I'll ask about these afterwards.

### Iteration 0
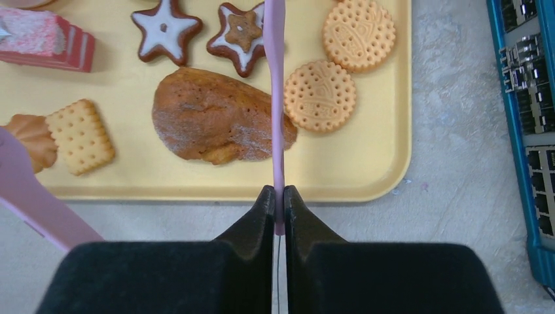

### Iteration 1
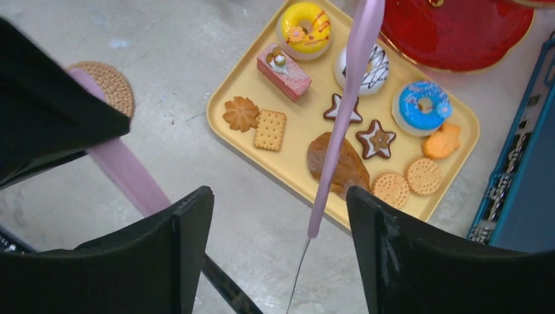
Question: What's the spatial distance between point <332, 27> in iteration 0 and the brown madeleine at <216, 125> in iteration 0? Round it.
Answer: 10 centimeters

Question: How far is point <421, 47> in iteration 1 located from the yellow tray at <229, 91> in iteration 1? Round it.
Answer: 26 centimeters

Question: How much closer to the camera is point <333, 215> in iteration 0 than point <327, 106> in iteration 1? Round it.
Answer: 16 centimeters

